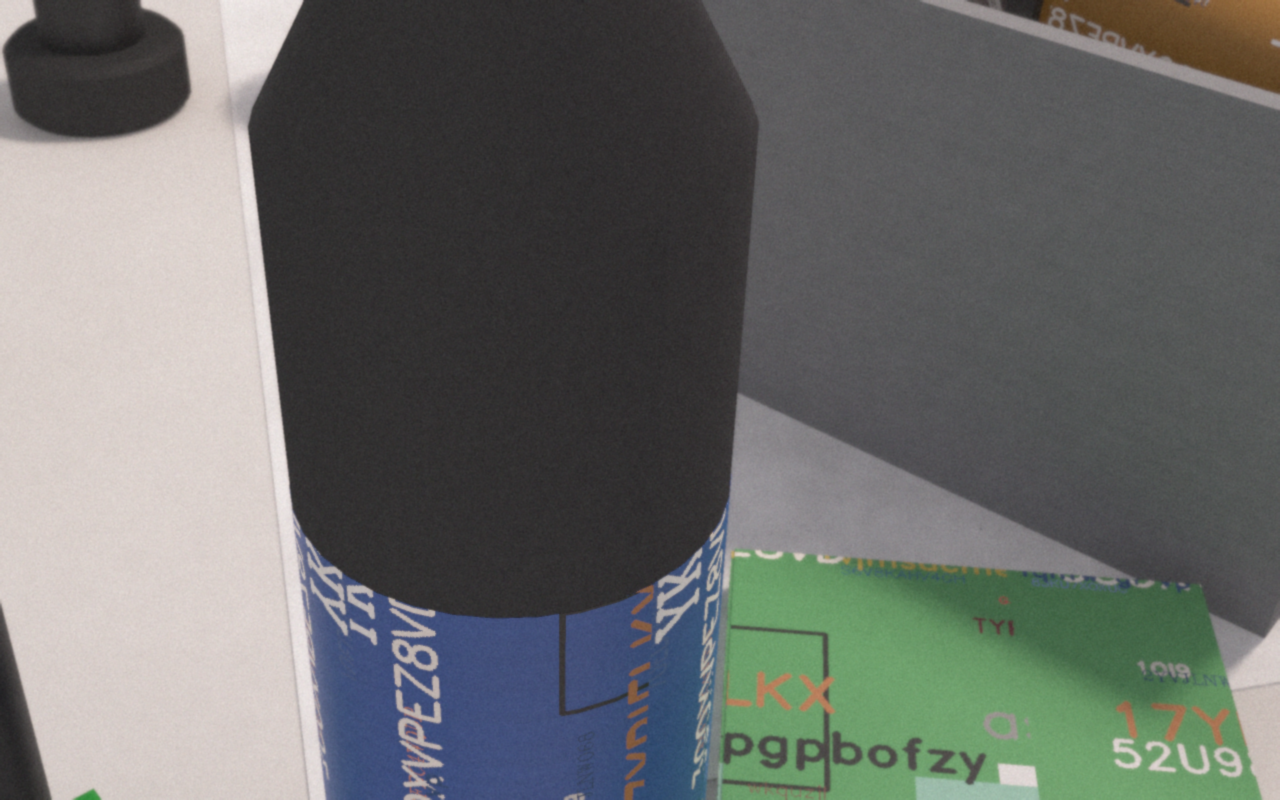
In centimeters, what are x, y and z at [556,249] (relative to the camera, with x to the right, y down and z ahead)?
(-1.3, -2.3, 25.5)

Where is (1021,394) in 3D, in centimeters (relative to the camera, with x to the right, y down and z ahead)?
(12.5, -0.2, 54.3)

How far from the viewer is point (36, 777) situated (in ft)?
1.261

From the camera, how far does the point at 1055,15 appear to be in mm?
580

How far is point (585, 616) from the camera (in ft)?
0.990

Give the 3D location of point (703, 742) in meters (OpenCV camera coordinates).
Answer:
(0.014, 0.074, 0.358)

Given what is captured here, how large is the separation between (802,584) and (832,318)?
10.9 centimetres

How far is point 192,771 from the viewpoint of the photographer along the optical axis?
1.539ft

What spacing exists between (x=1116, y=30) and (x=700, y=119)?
0.348 metres

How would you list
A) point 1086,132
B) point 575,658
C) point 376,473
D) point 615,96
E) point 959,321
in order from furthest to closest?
point 959,321, point 1086,132, point 575,658, point 376,473, point 615,96

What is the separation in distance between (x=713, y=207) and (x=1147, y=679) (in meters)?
0.280

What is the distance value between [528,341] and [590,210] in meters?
0.024

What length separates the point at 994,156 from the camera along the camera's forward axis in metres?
0.509

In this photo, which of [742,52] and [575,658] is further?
[742,52]

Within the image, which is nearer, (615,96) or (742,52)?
(615,96)

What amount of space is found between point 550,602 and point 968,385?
290mm

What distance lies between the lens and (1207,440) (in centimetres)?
50.6

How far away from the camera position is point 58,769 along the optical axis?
1.536ft

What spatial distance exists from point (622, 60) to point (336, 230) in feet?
0.170

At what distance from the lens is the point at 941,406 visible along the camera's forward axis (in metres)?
0.566

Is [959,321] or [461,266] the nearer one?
[461,266]

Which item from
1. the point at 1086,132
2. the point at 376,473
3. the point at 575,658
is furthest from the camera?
the point at 1086,132

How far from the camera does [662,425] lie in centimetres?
28.6
